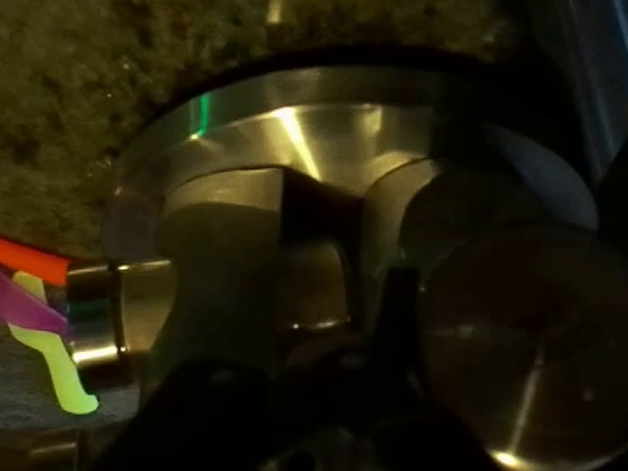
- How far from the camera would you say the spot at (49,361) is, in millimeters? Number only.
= 468
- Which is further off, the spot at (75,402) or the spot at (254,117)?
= spot at (75,402)
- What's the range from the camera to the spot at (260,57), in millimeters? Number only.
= 267
